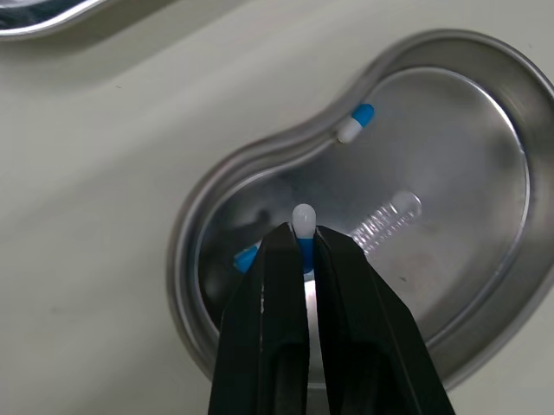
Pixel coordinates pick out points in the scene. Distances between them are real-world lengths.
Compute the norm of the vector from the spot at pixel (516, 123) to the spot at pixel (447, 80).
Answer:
~0.039 m
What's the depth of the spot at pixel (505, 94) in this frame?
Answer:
0.156 m from the camera.
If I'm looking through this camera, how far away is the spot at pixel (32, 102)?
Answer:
That's 0.131 m.
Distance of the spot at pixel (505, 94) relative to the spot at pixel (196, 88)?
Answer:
I'd say 0.141 m.
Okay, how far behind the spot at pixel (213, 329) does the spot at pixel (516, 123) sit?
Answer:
About 0.037 m further away.
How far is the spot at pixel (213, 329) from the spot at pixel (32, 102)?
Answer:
Roughly 0.112 m in a straight line.
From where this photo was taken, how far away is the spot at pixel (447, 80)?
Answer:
Roughly 0.157 m from the viewpoint.
